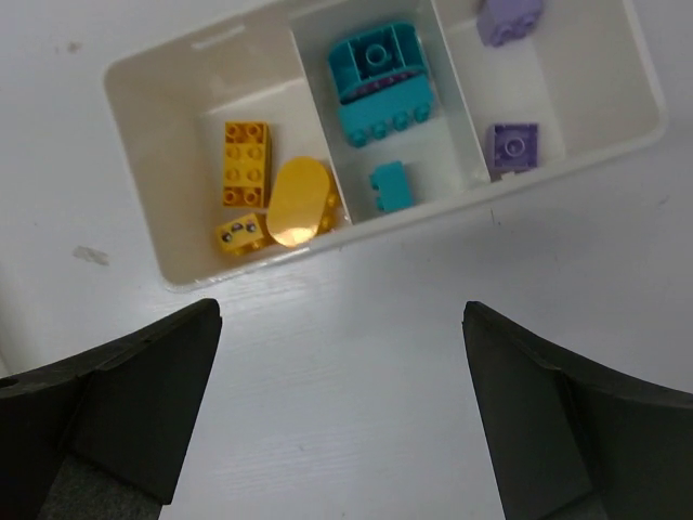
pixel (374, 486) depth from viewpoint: 32.9 centimetres.
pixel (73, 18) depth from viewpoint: 33.8 centimetres.
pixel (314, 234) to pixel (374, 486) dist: 20.3 centimetres.
